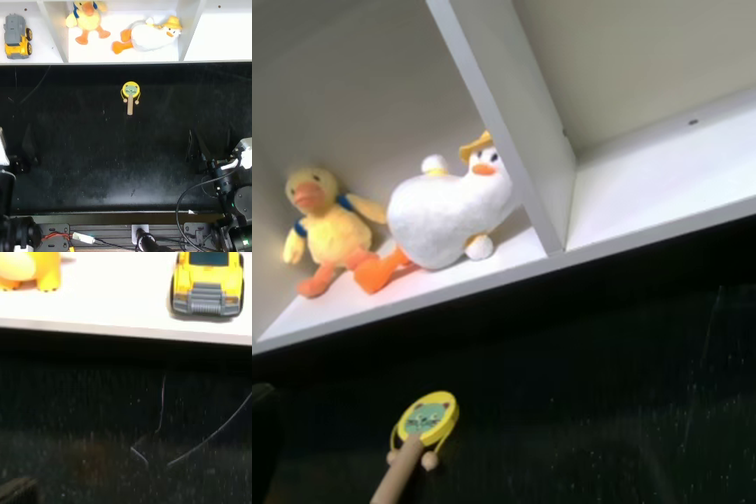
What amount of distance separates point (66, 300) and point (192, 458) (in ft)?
0.620

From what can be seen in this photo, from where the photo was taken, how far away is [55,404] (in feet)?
1.300

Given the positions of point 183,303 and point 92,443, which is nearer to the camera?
point 183,303

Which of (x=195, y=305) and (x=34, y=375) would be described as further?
(x=34, y=375)

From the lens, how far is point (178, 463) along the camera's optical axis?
325mm

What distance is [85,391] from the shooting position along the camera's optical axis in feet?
1.333

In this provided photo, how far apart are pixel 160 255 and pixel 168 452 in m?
0.221

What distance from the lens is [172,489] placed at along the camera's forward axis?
1.005ft

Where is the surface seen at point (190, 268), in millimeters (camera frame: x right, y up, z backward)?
(54, 90, -298)

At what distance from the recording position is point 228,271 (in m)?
0.291

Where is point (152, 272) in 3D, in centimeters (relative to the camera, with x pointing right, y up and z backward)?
(2.9, 11.0, -38.9)

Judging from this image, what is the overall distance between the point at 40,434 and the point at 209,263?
22.2 centimetres

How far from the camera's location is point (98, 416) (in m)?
0.377

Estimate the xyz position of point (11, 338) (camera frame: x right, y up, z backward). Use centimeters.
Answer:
(-13.8, 4.9, -49.1)

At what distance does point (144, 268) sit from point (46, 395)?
170 mm

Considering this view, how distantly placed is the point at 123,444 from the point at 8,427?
0.378ft

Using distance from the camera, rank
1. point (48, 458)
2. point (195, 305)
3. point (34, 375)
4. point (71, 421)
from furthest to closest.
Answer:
point (34, 375) → point (71, 421) → point (48, 458) → point (195, 305)

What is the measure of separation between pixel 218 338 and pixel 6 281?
20.9 cm

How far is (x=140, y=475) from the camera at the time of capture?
1.053 feet

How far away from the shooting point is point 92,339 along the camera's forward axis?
474 mm

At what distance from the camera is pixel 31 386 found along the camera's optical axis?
1.381ft

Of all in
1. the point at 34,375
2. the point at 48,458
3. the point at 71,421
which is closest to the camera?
the point at 48,458

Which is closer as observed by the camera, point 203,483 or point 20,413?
point 203,483
